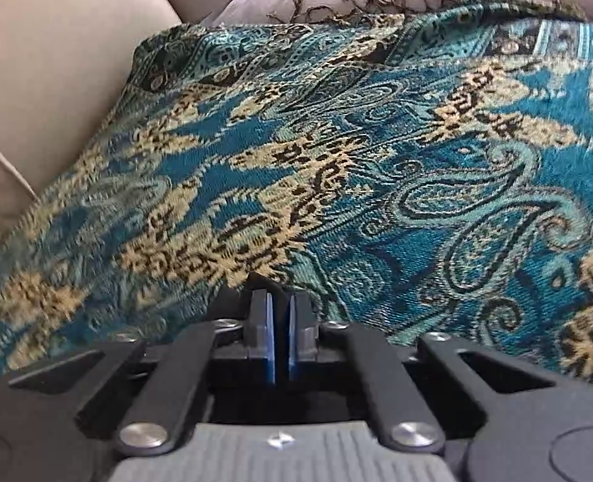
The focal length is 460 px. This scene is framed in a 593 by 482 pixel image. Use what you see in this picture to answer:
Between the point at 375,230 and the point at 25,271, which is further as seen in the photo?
the point at 25,271

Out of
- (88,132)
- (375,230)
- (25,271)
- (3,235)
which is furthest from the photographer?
(88,132)

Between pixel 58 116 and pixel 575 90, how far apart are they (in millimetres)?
437

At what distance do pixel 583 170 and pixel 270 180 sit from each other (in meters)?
0.16

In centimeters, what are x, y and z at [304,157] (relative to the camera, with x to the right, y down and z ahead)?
(0.4, -4.5, 25.1)

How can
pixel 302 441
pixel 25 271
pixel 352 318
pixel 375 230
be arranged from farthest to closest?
pixel 25 271 > pixel 375 230 > pixel 352 318 > pixel 302 441

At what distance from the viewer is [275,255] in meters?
0.21

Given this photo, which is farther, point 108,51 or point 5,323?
point 108,51

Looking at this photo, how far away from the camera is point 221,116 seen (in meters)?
0.31

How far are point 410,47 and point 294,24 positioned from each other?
171 mm

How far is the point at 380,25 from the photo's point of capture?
34.3 cm

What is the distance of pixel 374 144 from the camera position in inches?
9.38

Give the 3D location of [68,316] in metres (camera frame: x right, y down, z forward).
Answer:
(-0.129, 0.046, 0.241)

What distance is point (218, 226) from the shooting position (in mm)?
241

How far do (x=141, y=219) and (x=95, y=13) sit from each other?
29.7 centimetres

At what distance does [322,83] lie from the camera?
285 millimetres

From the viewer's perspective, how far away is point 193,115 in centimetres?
33.6

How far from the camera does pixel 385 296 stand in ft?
0.60

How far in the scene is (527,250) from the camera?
6.76 inches

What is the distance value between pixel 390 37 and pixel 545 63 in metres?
0.11

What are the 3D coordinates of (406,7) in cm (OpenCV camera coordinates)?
(9.6, -19.7, 35.4)

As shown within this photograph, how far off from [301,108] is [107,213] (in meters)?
0.14
